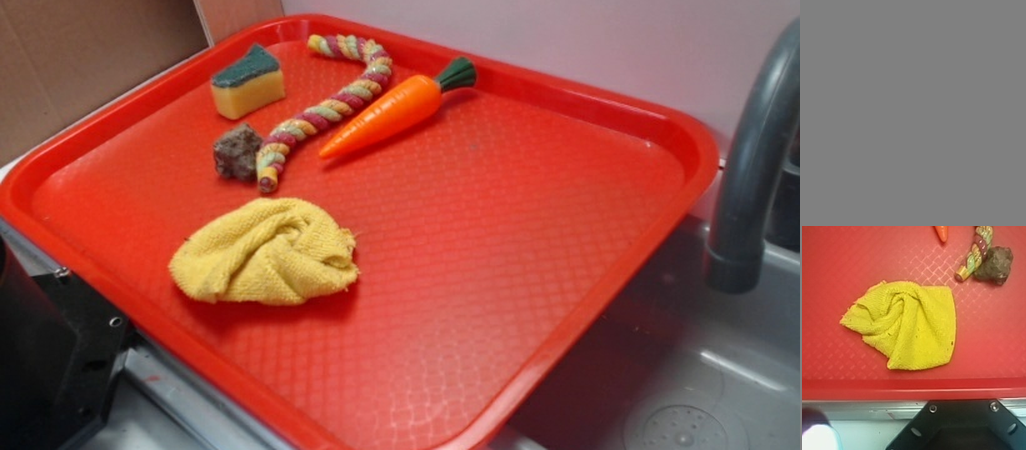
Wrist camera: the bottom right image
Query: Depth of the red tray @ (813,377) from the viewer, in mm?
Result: Looks like 278 millimeters.
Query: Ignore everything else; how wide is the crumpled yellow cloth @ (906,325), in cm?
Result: About 11.0 centimeters, judging by the image.
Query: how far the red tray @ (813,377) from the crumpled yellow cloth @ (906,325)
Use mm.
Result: 112 millimeters or so.
